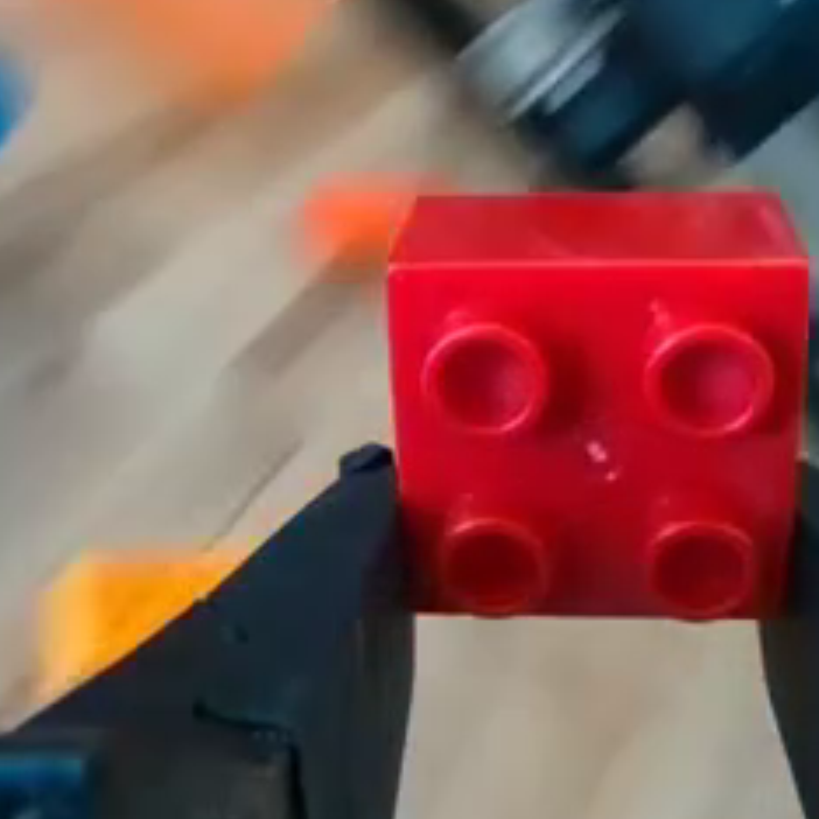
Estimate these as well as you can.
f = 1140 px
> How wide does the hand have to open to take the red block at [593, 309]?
I'd estimate 1.2 inches.
